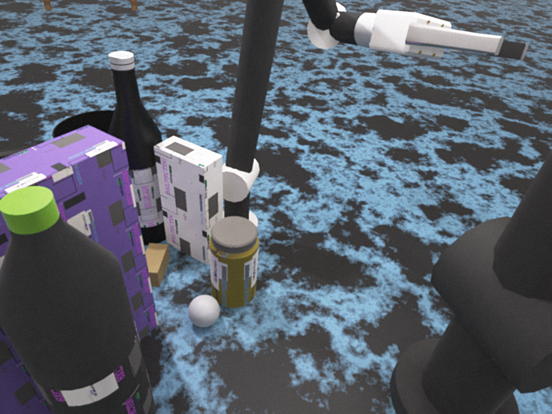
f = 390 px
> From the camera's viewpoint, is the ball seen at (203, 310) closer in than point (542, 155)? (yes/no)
Yes.
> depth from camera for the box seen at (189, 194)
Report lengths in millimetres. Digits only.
561
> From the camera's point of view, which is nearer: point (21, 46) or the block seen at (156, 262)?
block seen at (156, 262)
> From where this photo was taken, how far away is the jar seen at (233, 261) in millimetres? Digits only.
503
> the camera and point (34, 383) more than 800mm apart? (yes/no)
No.
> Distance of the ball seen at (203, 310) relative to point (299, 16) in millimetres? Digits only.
1935
